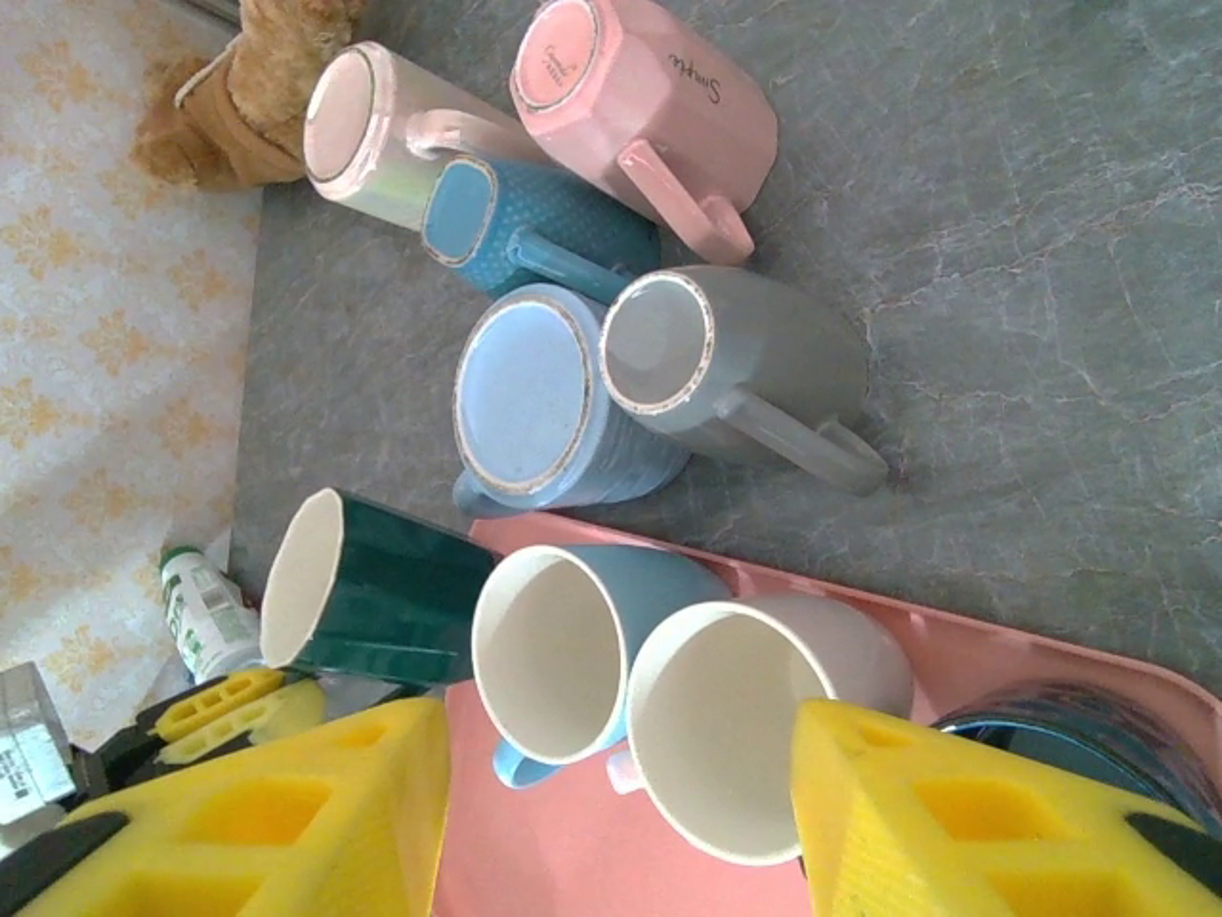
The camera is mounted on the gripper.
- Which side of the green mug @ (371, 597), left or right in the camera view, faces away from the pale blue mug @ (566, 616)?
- left
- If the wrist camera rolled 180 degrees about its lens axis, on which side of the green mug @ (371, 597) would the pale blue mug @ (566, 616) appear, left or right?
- left
